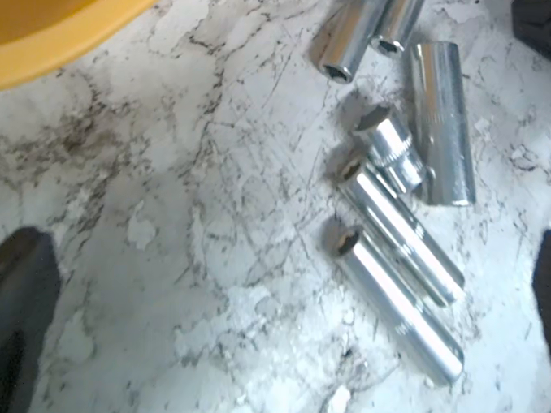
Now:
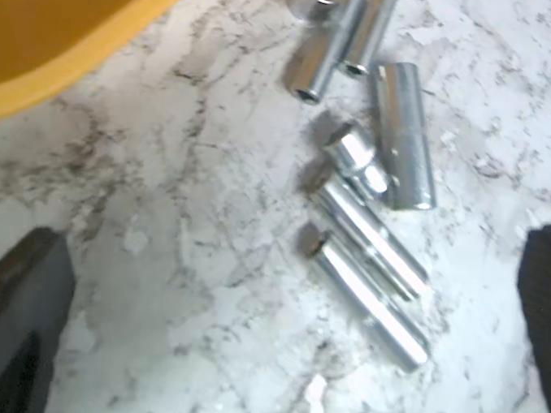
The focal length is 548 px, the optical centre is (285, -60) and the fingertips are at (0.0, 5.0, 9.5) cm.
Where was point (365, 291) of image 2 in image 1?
[398, 295]
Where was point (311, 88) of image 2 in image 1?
[342, 64]
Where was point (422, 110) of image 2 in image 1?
[460, 95]
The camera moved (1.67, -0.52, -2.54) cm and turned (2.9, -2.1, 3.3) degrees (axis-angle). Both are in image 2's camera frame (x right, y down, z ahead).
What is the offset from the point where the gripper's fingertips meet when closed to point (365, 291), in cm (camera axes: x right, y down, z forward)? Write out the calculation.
Same point in image 1: (398, 295)
Lens distortion: small
With the camera's turn undone = (398, 295) rotated by (-2.9, 2.1, -3.3) degrees = (446, 331)
Disparity in x = 446 - 365 = 81 px
Pixels from centre = 446 - 285 = 161 px
Depth = (focal length * move right - pixels from centre * move ahead) / disparity = (548 * 1.67 - 161 * (-2.54)) / 81 = (915.16 - (-408.94)) / 81 = 1324.1 / 81 = 16.3 cm
Right of the camera: about 2.3 cm
Down from the camera: about 9.8 cm
From the fingertips = (right, down, depth) - fingertips = (2.3, 9.8, 16.3) - (0.0, 5.0, 9.5) = (2.3, 4.8, 6.8) cm
Is that point where the fingertips would close? no
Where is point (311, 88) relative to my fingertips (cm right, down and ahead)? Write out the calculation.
Same point in image 1: (342, 64)
Lens distortion: small
With the camera's turn undone = (342, 64) rotated by (-2.9, 2.1, -3.3) degrees = (371, 90)
Disparity in x = 371 - 311 = 60 px
Pixels from centre = 371 - 285 = 86 px
Depth = (focal length * move right - pixels from centre * move ahead) / disparity = (548 * 1.67 - 86 * (-2.54)) / 60 = (915.16 - (-218.44)) / 60 = 1133.6 / 60 = 18.9 cm
Right of the camera: about 0.9 cm
Down from the camera: about 4.7 cm
From the fingertips = (right, down, depth) - fingertips = (0.9, 4.7, 18.9) - (0.0, 5.0, 9.5) = (0.9, -0.3, 9.4) cm
Is that point where the fingertips would close? no
